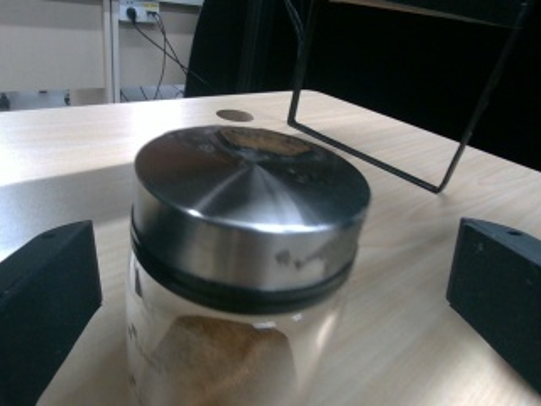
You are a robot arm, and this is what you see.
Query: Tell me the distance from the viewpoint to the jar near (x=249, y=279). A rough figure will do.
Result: Approximately 7 cm.
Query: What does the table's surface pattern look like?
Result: It has a light wood-grain pattern.
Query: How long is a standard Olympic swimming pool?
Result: An Olympic swimming pool is 50 metres long.
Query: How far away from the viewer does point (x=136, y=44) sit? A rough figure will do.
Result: About 158 cm.
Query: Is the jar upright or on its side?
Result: The jar is standing upright.
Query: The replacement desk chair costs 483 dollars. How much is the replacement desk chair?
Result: It costs 483 dollars.
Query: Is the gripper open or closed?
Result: The gripper is open.
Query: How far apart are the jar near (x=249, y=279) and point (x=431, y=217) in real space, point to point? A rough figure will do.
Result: Just about 29 cm.
